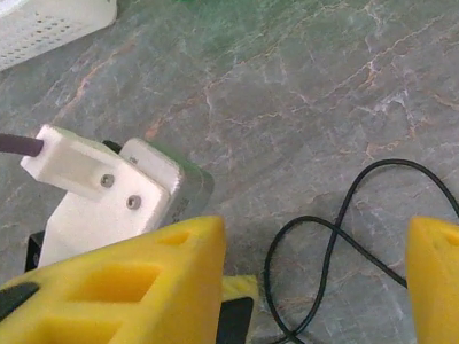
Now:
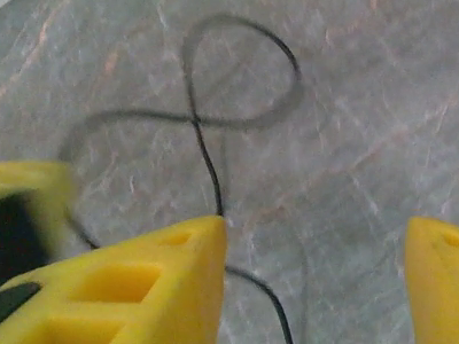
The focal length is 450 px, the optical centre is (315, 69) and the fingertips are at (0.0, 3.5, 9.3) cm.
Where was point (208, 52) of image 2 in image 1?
[252, 142]
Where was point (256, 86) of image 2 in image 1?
[297, 183]
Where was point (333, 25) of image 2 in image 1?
[374, 141]
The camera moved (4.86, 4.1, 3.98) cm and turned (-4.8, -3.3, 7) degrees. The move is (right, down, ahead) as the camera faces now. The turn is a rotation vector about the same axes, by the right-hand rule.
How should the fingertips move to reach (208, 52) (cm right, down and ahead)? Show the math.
Same point in image 1: (252, 142)
Lens distortion: small
With the camera's turn undone = (252, 142) rotated by (4.8, 3.3, -7) degrees = (286, 109)
Disparity in x = 286 - 208 = 78 px
Pixels from centre = 286 - 315 = -29 px
Depth = (focal length * move right - pixels from centre * move ahead) / disparity = (450 * 4.86 - (-29) * 3.98) / 78 = (2187 - (-115.42)) / 78 = 2302.42 / 78 = 29.5 cm
Right of the camera = (x - centre x) * depth / focal length = (208 - 315) * 29.5 / 450 = -7.0 cm
Down from the camera = (y - centre y) * depth / focal length = (52 - 69) * 29.5 / 450 = -1.1 cm
Offset = (right, down, depth) - fingertips = (-7.0, -1.1, 29.5) - (0.0, 3.5, 9.3) = (-7.0, -4.6, 20.2) cm
If I closed now, would that point be between the fingertips? no
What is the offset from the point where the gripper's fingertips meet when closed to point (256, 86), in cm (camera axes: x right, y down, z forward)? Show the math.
Same point in image 1: (297, 183)
Lens distortion: small
With the camera's turn undone = (297, 183) rotated by (4.8, 3.3, -7) degrees = (334, 143)
Disparity in x = 334 - 256 = 78 px
Pixels from centre = 334 - 315 = 19 px
Depth = (focal length * move right - pixels from centre * move ahead) / disparity = (450 * 4.86 - 19 * 3.98) / 78 = (2187 - 75.62) / 78 = 2111.38 / 78 = 27.1 cm
Right of the camera = (x - centre x) * depth / focal length = (256 - 315) * 27.1 / 450 = -3.6 cm
Down from the camera = (y - centre y) * depth / focal length = (86 - 69) * 27.1 / 450 = 1.0 cm
Offset = (right, down, depth) - fingertips = (-3.6, 1.0, 27.1) - (0.0, 3.5, 9.3) = (-3.6, -2.5, 17.8) cm
If I closed now, would that point be between the fingertips? no
